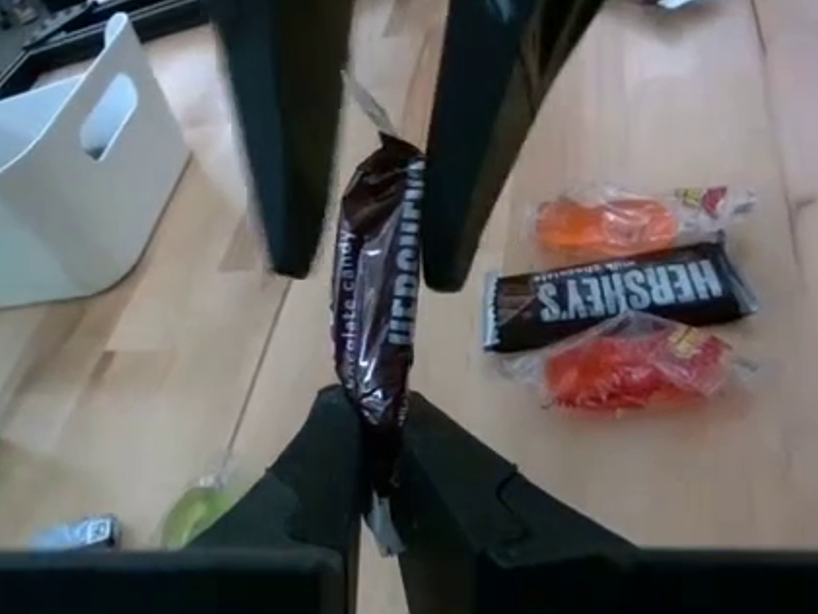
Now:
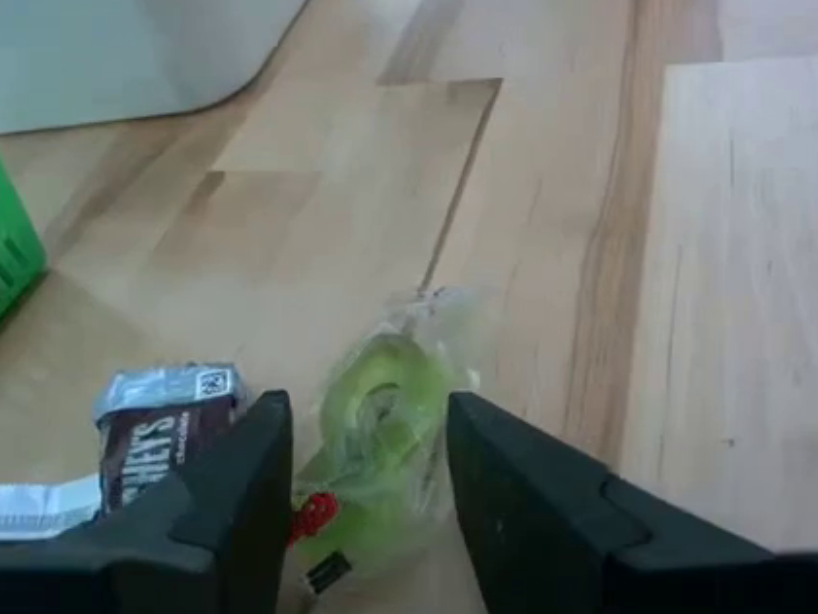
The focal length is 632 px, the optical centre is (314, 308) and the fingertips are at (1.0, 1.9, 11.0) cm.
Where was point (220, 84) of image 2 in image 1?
[107, 275]
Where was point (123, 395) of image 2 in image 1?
[43, 543]
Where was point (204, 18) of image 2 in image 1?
[88, 238]
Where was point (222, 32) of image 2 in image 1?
[100, 241]
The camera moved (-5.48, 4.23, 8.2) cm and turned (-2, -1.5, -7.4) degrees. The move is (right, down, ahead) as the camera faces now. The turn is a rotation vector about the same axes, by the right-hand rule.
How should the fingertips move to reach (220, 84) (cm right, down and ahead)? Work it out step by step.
Same point in image 1: (107, 275)
Lens distortion: small
With the camera's turn undone = (107, 275) rotated by (2, 1.5, 7.4) degrees = (132, 228)
Shift in y = 228 − 84 = 144 px
Pixels from centre = 228 − 308 = -80 px
Depth = (focal length × move down − pixels from centre × move ahead) / shift = (632 × 4.23 − (-80) × 8.2) / 144 = (2673.36 − (-656)) / 144 = 3329.36 / 144 = 23.1 cm
Right of the camera = (x − centre x) × depth / focal length = (220 − 314) × 23.1 / 632 = -3.4 cm
Down from the camera = (y − centre y) × depth / focal length = (84 − 308) × 23.1 / 632 = -8.2 cm
From the fingertips = (right, down, depth) − fingertips = (-3.4, -8.2, 23.1) − (1.0, 1.9, 11.0) = (-4.4, -10.1, 12.1) cm
Between the fingers? no
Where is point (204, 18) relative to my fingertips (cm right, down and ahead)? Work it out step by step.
Same point in image 1: (88, 238)
Lens distortion: small
With the camera's turn undone = (88, 238) rotated by (2, 1.5, 7.4) degrees = (118, 189)
Shift in y = 189 − 18 = 171 px
Pixels from centre = 189 − 308 = -119 px
Depth = (focal length × move down − pixels from centre × move ahead) / shift = (632 × 4.23 − (-119) × 8.2) / 171 = (2673.36 − (-975.8)) / 171 = 3649.16 / 171 = 21.3 cm
Right of the camera = (x − centre x) × depth / focal length = (204 − 314) × 21.3 / 632 = -3.7 cm
Down from the camera = (y − centre y) × depth / focal length = (18 − 308) × 21.3 / 632 = -9.8 cm
From the fingertips = (right, down, depth) − fingertips = (-3.7, -9.8, 21.3) − (1.0, 1.9, 11.0) = (-4.7, -11.7, 10.3) cm
Between the fingers? no
